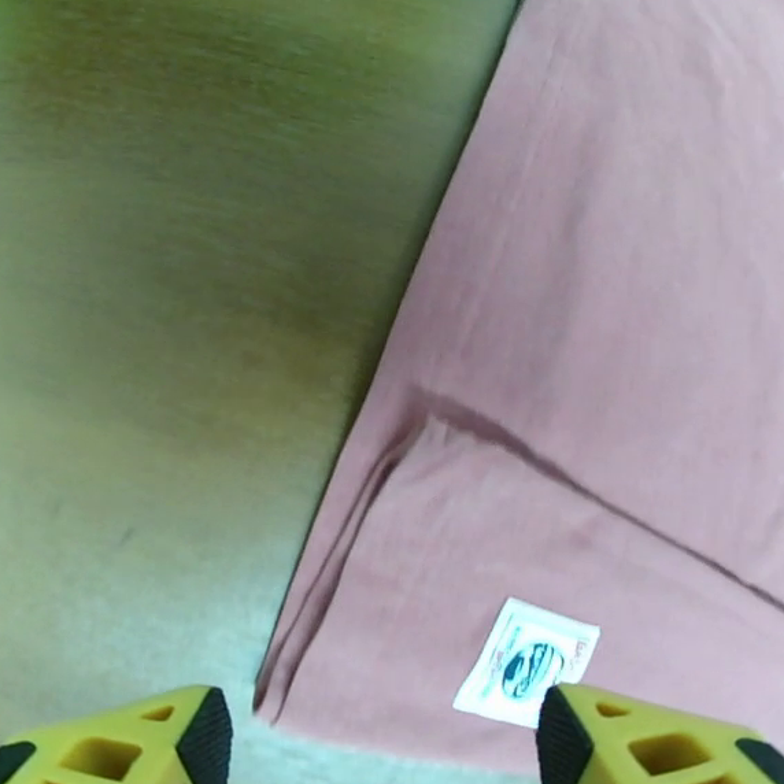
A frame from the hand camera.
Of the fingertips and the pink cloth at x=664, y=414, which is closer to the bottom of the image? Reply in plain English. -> The fingertips are nearer the bottom of the image than the pink cloth at x=664, y=414.
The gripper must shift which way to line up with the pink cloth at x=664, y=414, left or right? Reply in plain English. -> Confirmed: right.
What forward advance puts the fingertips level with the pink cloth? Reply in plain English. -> That'd be 10.0 centimeters.
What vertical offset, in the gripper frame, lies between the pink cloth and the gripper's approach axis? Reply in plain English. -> Estimate: 0.5 centimeters up.
